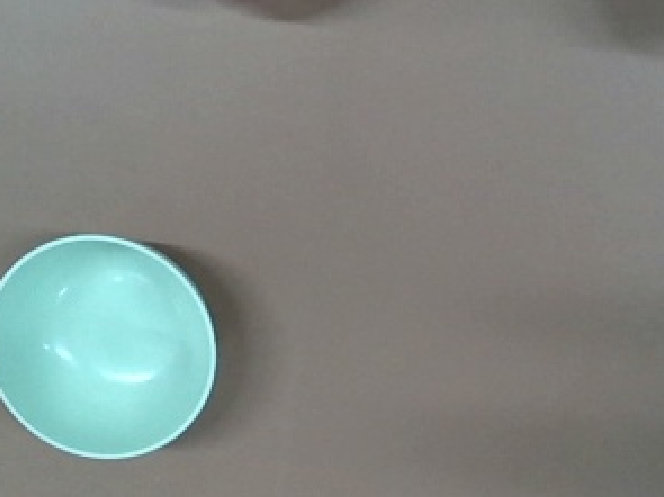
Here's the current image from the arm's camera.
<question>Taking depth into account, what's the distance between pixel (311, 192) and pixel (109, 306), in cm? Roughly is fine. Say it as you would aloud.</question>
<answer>Fifteen centimetres</answer>
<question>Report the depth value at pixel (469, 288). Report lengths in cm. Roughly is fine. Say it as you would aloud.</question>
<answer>Fifty-four centimetres</answer>
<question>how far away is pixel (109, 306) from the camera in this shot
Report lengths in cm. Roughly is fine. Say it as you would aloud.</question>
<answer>Fifty-five centimetres</answer>
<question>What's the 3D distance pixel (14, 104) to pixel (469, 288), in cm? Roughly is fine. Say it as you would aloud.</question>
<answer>Thirty centimetres</answer>
